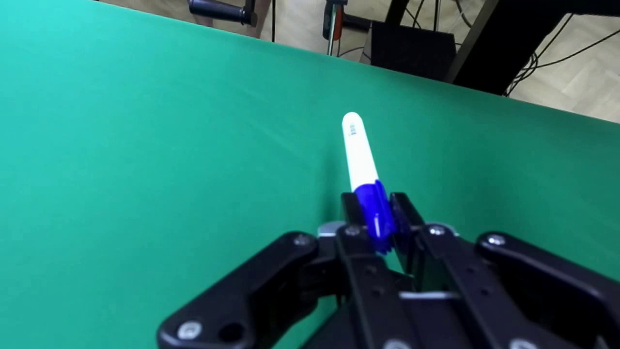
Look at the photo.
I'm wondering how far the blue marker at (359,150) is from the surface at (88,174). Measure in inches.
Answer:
8.8 in or so.
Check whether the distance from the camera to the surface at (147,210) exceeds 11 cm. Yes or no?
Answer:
yes
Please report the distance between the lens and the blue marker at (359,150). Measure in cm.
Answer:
About 19.9 cm.
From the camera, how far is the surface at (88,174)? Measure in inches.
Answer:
11.2 in or so.
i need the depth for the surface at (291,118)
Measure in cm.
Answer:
It's 35.1 cm away.
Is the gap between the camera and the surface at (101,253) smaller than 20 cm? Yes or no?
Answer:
no
